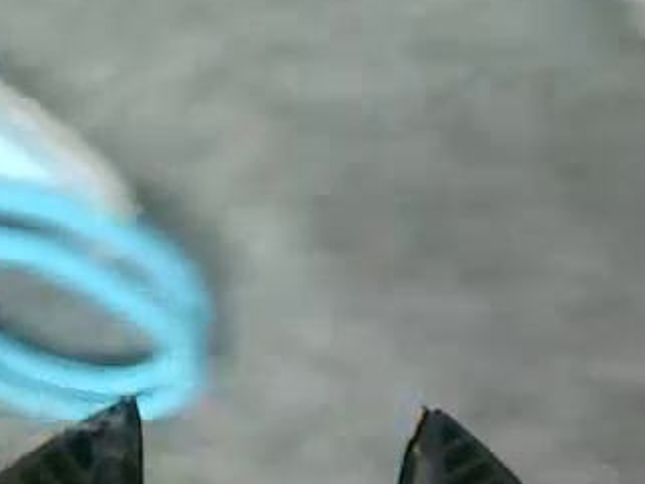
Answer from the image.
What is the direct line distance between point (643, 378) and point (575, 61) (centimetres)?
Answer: Looks like 6.9 centimetres.
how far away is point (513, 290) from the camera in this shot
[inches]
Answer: 7.6 inches, roughly.
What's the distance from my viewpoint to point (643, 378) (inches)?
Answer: About 7.9 inches from the camera.
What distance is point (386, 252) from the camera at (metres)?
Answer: It's roughly 0.187 metres from the lens.
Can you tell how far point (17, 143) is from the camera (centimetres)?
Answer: About 16.6 centimetres from the camera.
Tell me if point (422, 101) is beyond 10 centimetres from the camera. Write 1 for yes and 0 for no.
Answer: 1
